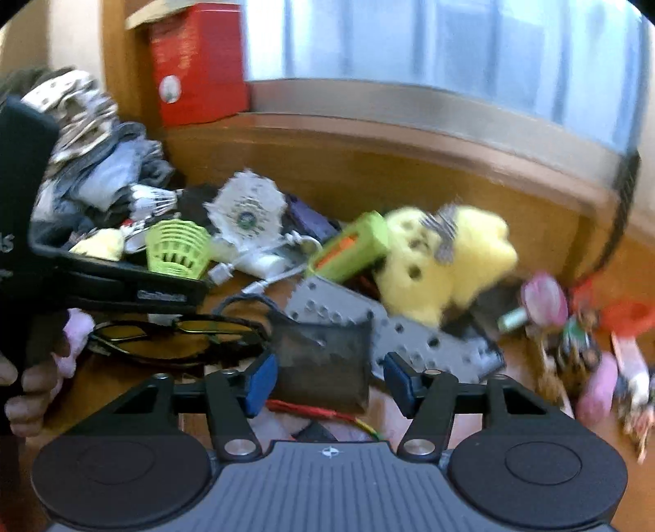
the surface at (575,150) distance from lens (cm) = 25.8
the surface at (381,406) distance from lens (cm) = 16.8
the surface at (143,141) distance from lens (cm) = 31.6
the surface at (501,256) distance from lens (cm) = 17.2
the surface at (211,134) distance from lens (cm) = 33.1
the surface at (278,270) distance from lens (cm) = 24.2
